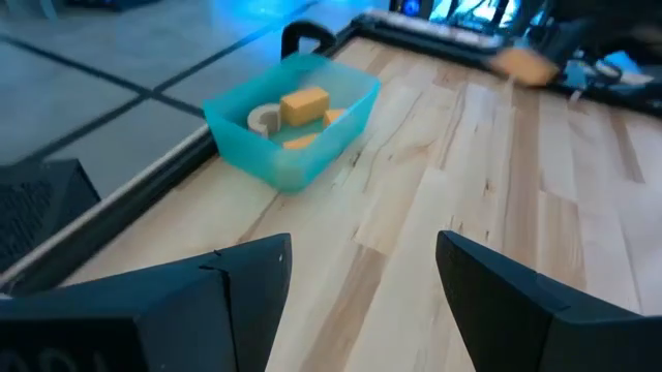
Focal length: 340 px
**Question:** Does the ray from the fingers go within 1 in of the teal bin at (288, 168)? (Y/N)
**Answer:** N

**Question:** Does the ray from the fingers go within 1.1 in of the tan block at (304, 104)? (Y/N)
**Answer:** N

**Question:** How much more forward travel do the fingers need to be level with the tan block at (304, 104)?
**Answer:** Around 33.9 cm forward.

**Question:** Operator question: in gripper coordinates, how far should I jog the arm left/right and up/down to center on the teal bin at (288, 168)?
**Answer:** Move the gripper 5.5 cm left and 3.6 cm down.

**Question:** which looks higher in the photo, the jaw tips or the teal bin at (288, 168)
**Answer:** The teal bin at (288, 168) is higher in the photo.

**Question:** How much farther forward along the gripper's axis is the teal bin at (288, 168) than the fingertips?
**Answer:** Looks like 21.2 cm.

